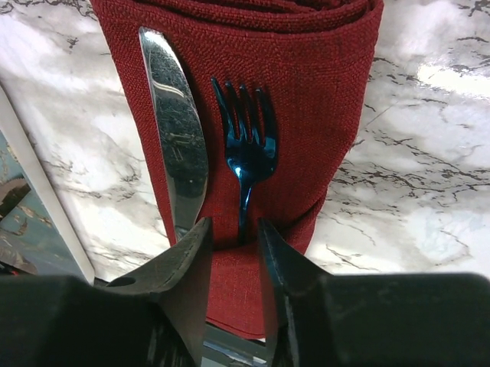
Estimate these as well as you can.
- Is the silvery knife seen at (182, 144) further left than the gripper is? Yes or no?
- Yes.
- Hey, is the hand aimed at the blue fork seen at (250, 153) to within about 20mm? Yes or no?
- No.
